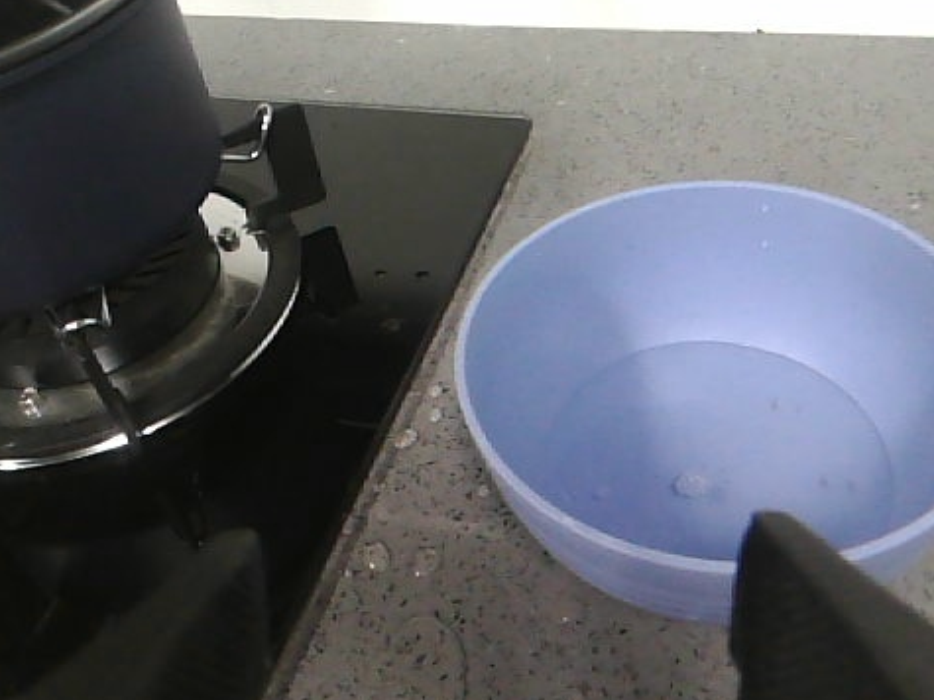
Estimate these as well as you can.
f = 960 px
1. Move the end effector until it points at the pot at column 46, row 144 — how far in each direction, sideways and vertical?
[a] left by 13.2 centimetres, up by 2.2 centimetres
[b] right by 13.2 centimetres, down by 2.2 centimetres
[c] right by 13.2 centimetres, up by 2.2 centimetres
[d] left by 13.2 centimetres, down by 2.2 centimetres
[a] left by 13.2 centimetres, up by 2.2 centimetres
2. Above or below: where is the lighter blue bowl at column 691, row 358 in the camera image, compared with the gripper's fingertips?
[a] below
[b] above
[b] above
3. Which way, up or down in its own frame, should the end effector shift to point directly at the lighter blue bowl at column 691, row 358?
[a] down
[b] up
[a] down
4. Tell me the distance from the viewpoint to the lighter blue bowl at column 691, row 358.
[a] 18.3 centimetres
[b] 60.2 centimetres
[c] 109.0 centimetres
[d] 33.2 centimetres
[d] 33.2 centimetres
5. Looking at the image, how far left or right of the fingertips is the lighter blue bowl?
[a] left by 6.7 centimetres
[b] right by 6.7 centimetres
[b] right by 6.7 centimetres
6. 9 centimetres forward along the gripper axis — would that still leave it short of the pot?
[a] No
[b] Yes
[b] Yes
